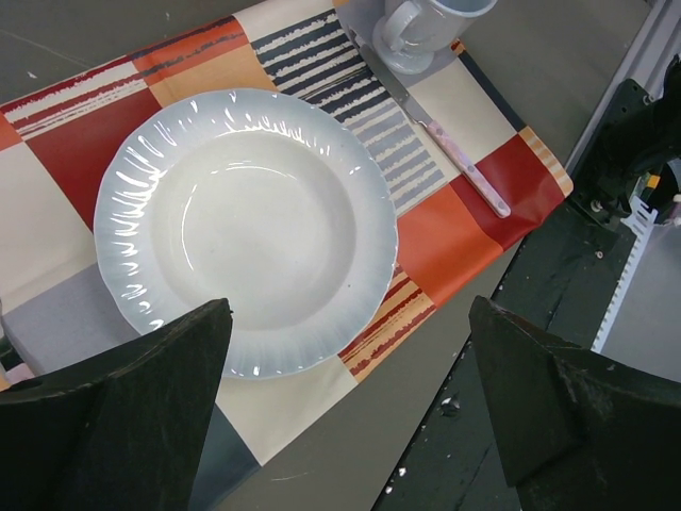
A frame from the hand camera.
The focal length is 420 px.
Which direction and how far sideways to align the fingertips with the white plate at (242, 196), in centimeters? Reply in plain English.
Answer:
Seen from the wrist camera, the white plate at (242, 196) is offset from the fingertips by 8.3 cm to the left.
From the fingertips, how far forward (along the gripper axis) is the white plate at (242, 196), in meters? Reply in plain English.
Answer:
The gripper's remaining advance to be level with the white plate at (242, 196) is 0.159 m.
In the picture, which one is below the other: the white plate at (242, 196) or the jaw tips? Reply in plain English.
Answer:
In the picture, the jaw tips are below the white plate at (242, 196).
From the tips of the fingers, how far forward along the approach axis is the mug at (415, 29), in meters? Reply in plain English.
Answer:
Along the gripper's pointing direction, the mug at (415, 29) lies ahead of the fingertips by 0.274 m.
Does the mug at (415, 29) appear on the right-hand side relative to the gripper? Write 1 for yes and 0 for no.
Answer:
1
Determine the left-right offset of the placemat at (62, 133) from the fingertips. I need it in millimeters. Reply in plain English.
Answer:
To line the gripper up with the placemat at (62, 133), it needs to move 205 mm to the left.
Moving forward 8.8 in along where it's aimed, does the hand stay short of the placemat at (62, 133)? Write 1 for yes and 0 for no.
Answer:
0
